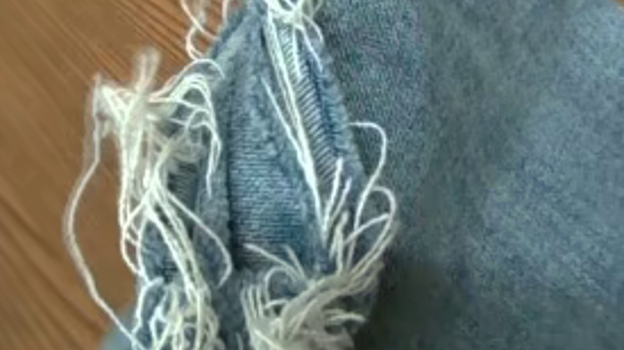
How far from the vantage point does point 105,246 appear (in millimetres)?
362

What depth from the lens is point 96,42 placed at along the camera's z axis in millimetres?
423

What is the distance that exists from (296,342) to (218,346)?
0.011 metres

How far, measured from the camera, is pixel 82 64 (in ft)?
1.377

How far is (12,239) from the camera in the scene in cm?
39.1

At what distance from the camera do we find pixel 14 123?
426 millimetres

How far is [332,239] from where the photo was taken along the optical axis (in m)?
0.096

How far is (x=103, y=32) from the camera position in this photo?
42.2 cm

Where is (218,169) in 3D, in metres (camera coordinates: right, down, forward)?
(-0.012, -0.001, 0.097)

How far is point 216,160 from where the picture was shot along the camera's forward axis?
0.319 ft

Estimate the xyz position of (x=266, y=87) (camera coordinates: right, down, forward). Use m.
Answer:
(-0.006, -0.012, 0.098)

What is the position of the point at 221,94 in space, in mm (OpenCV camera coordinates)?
(-12, -11, 98)

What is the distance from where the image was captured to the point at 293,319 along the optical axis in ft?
0.308
